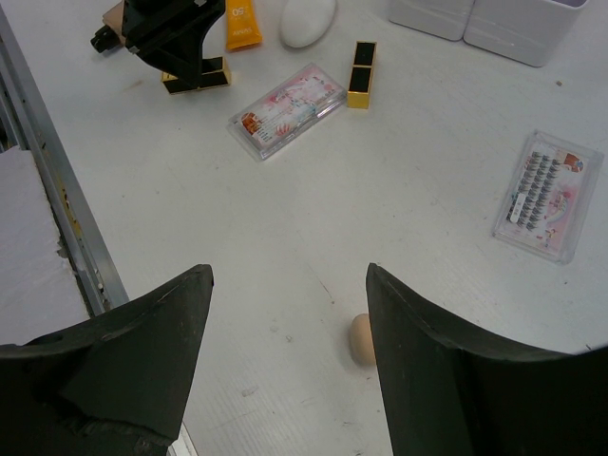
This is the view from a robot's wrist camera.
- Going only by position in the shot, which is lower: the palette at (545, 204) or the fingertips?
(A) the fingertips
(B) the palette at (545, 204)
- (A)
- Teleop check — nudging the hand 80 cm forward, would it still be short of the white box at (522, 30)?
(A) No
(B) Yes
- (A)
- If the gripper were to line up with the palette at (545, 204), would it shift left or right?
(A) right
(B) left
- (A)
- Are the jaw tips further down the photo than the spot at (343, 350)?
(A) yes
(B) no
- (B)
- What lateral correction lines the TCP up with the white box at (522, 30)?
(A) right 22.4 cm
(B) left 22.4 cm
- (A)
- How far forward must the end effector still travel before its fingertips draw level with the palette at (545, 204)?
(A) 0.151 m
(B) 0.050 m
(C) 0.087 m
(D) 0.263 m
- (A)
